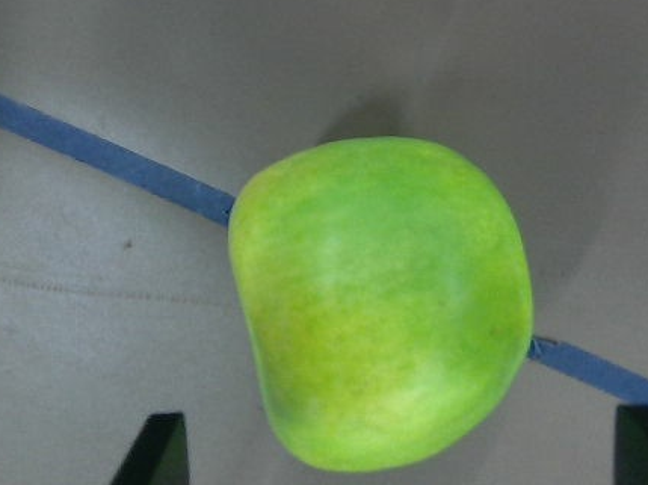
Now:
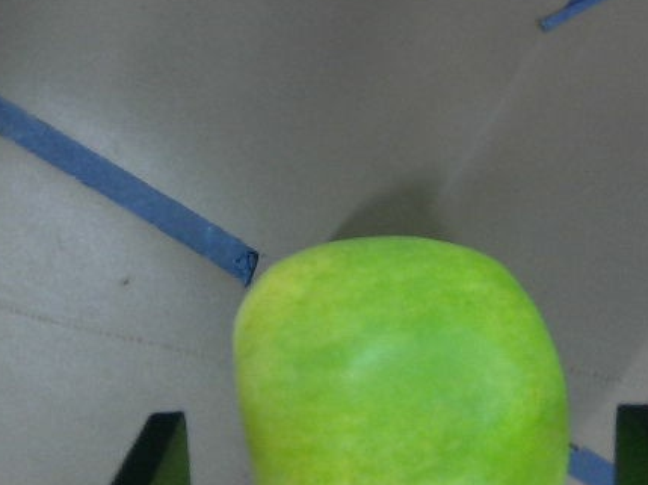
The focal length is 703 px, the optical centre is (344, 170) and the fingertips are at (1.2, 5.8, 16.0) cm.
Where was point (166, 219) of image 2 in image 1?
[157, 183]
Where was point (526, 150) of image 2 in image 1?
[472, 74]
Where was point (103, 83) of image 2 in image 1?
[82, 66]
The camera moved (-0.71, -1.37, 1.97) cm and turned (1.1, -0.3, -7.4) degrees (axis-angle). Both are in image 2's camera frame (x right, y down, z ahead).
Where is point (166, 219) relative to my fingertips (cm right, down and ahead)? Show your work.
In image 1: (157, 183)
Lens distortion: small
With the camera's turn undone = (157, 183) rotated by (-1.1, 0.3, 7.4) degrees = (160, 173)
Disparity in y = 173 - 219 = -46 px
Pixels from centre = 173 - 170 = 3 px
Depth = (focal length * move down - pixels from centre * move ahead) / disparity = (703 * (-1.37) - 3 * 1.97) / (-46) = (-963.11 - 5.91) / (-46) = -969.02 / (-46) = 21.1 cm
Right of the camera = (x - centre x) * depth / focal length = (166 - 344) * 21.1 / 703 = -5.3 cm
Down from the camera = (y - centre y) * depth / focal length = (219 - 170) * 21.1 / 703 = 1.5 cm
From the fingertips = (right, down, depth) - fingertips = (-5.3, 1.5, 21.1) - (1.2, 5.8, 16.0) = (-6.5, -4.3, 5.1) cm
Between the fingers? no
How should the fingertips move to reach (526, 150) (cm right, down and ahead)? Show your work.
In image 1: (472, 74)
Lens distortion: small
With the camera's turn undone = (472, 74) rotated by (-1.1, 0.3, 7.4) degrees = (486, 105)
Disparity in y = 105 - 150 = -45 px
Pixels from centre = 105 - 170 = -65 px
Depth = (focal length * move down - pixels from centre * move ahead) / disparity = (703 * (-1.37) - (-65) * 1.97) / (-45) = (-963.11 - (-128.05)) / (-45) = -835.06 / (-45) = 18.6 cm
Right of the camera = (x - centre x) * depth / focal length = (526 - 344) * 18.6 / 703 = 4.8 cm
Down from the camera = (y - centre y) * depth / focal length = (150 - 170) * 18.6 / 703 = -0.5 cm
From the fingertips = (right, down, depth) - fingertips = (4.8, -0.5, 18.6) - (1.2, 5.8, 16.0) = (3.6, -6.3, 2.6) cm
Between the fingers? no
